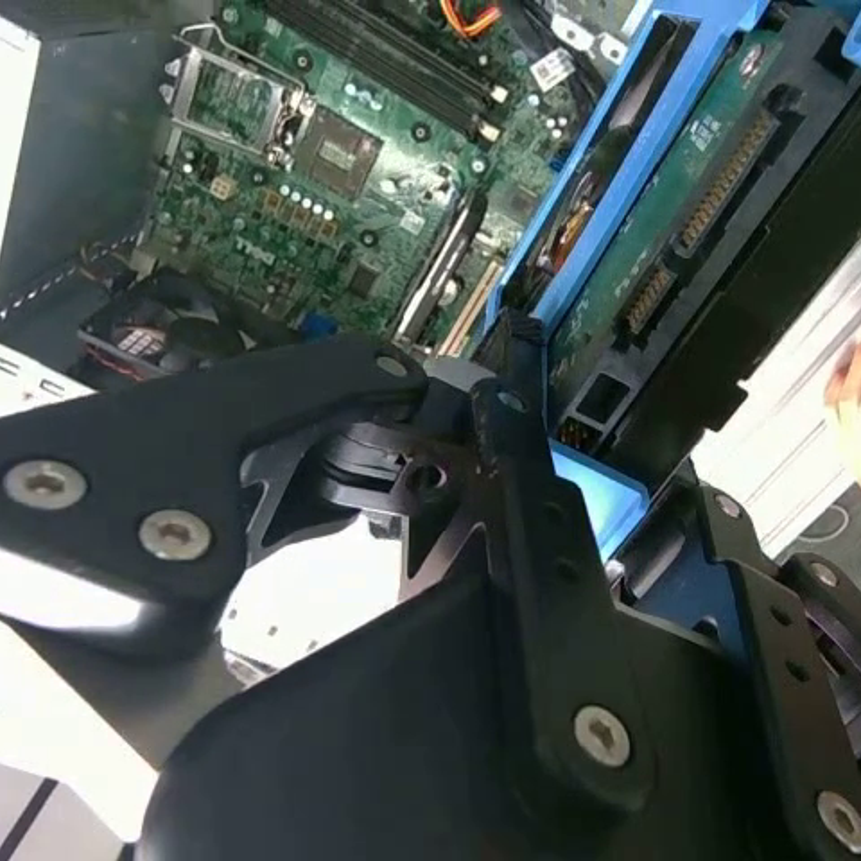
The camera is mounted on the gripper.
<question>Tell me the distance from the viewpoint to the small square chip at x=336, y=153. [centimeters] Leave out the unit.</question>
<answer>42.5</answer>
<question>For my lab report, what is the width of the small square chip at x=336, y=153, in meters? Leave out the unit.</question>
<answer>0.041</answer>
